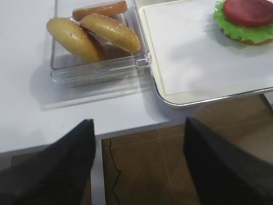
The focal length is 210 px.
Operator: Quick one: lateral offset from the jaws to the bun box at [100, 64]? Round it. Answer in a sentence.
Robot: Lining my fingers up with the bun box at [100, 64] takes a sideways move of 5cm to the left.
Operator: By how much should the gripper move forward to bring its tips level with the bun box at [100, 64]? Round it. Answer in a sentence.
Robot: Looking down the gripper's axis, the fingertips are behind the bun box at [100, 64] by 18cm.
